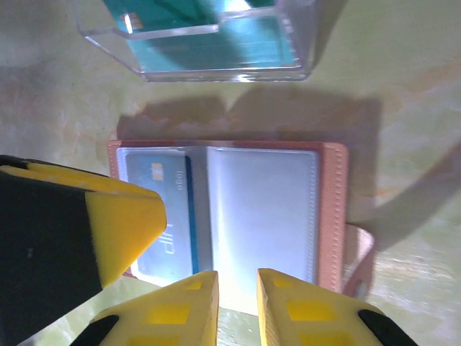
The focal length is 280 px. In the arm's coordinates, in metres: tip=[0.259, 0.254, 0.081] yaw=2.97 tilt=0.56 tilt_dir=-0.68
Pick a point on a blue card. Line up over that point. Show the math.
Blue card: pixel (178, 220)
Going straight down, the gripper lands at: (290, 227)
Gap right in the picture ≈ -0.069 m
Gap up in the picture ≈ -0.006 m (as if seen from straight overhead; perspective puts the point's pixel above the landing spot)
Picture right, in the arm's axes = (cos(yaw), sin(yaw)) = (cos(2.97), sin(2.97)) = (-0.985, 0.171)
Picture up, in the arm's axes = (-sin(yaw), cos(yaw)) = (-0.171, -0.985)
Move = gap right × picture right + gap up × picture up = -0.069 × (-0.985, 0.171) + (-0.006) × (-0.171, -0.985) = (0.069, -0.006) m
Target = tip + move = (0.259, 0.254) + (0.069, -0.006) = (0.328, 0.248) m
Length of the move = √(0.069² + (-0.006)²) = 0.069 m
Already lined up (within 0.02 m)? 0.069 ≥ 0.02, so no
